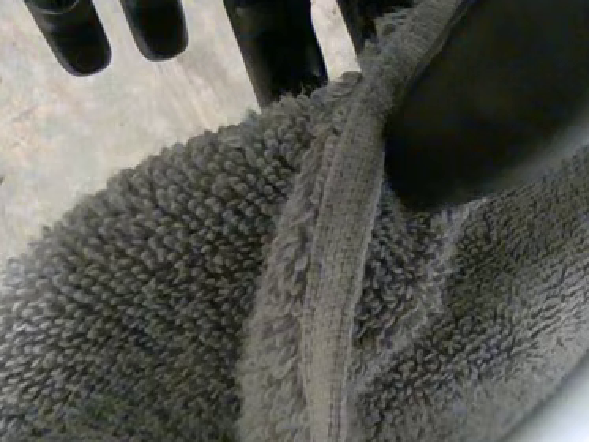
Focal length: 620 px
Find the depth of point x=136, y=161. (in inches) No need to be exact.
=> 27 in
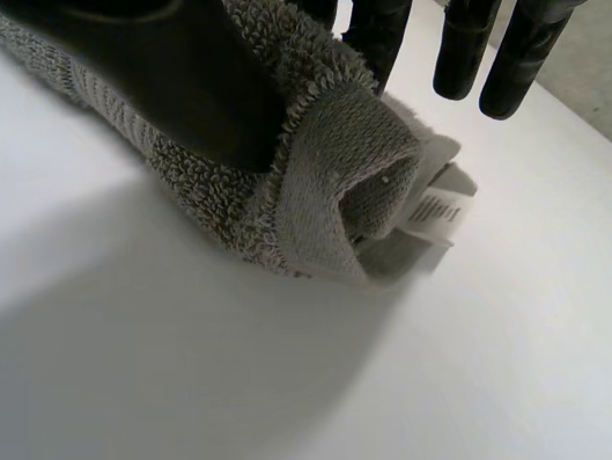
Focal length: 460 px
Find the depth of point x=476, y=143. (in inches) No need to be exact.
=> 15 in
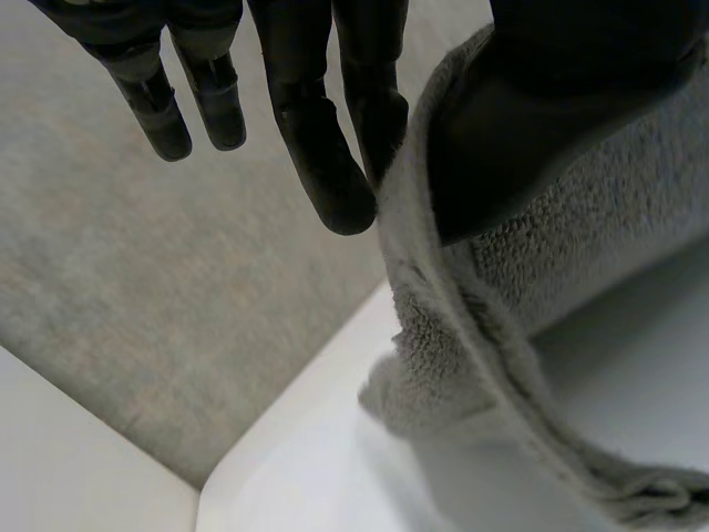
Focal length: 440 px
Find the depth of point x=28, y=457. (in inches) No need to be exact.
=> 18 in
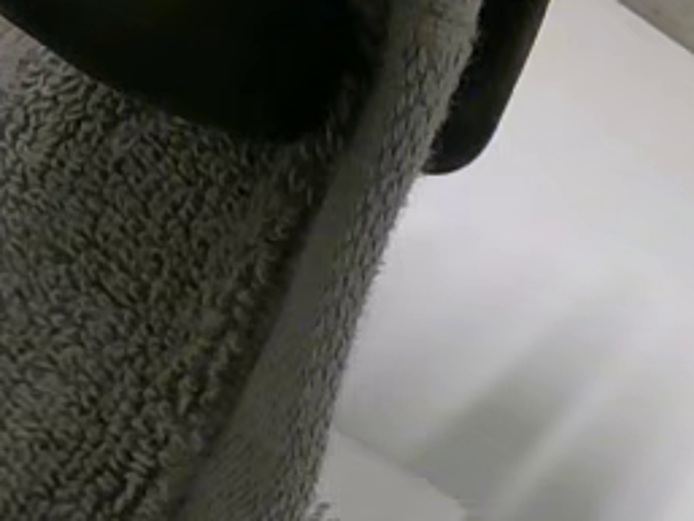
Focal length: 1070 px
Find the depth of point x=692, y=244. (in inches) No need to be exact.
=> 16 in
